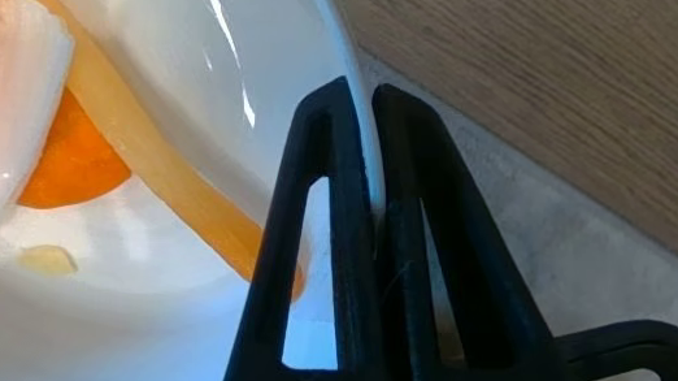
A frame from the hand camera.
Input: how far is point (194, 94) from point (651, 95) in real life
Output: approximately 0.689 m
Input: how far is point (595, 137) from point (666, 109) in real life
Output: approximately 0.067 m
Input: how far is point (18, 229) from point (608, 1) in real life
Output: approximately 0.671 m
Input: the camera and point (170, 224) less than 0.078 m apart? (Y/N)
Output: N
Input: Estimate the camera's range to point (194, 94).
Output: approximately 0.150 m
Input: quick check: point (608, 1) or point (18, 229) closer to cam?
Output: point (18, 229)
Input: Distance of point (666, 109) from the lens?
Output: approximately 0.766 m
